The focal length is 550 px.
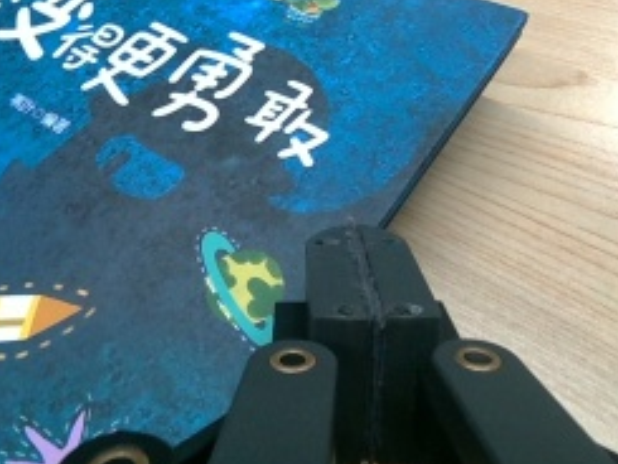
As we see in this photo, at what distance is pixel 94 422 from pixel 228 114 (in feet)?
0.258

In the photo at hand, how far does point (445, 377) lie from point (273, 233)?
2.00 inches

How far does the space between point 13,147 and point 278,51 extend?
0.074 m

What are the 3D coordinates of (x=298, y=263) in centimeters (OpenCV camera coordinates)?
(-0.2, 0.6, 10.2)

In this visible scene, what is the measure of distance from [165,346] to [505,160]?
0.106 metres

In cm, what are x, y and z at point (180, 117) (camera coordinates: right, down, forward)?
(-3.2, -2.9, 13.8)

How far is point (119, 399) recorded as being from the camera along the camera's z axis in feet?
0.296

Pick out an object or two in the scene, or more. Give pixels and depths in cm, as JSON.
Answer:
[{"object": "cover", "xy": [87, 190], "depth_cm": 12.3}]

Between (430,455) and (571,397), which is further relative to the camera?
(571,397)

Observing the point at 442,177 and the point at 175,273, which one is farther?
the point at 442,177

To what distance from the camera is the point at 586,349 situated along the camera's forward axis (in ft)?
0.405

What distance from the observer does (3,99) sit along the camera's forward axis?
15.2 centimetres

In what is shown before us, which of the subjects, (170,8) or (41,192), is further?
(170,8)

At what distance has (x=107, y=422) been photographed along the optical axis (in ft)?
0.290

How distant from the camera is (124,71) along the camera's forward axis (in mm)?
155

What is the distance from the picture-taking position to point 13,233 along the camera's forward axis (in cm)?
11.5

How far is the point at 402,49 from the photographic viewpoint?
149mm

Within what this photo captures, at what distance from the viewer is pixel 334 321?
0.073 metres
